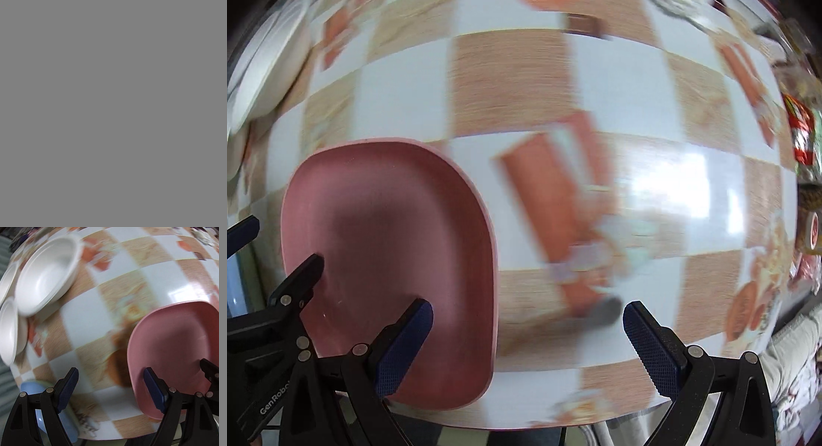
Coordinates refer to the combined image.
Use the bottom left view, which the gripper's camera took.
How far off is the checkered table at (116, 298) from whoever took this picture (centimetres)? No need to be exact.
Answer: 14 centimetres.
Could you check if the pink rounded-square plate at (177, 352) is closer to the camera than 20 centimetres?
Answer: Yes.
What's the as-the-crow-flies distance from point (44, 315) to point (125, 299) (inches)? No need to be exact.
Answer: 6 inches.
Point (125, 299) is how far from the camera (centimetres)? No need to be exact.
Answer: 13 centimetres.
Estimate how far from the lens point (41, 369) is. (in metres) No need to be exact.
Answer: 0.18 metres.
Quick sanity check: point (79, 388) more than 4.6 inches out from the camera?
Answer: Yes.
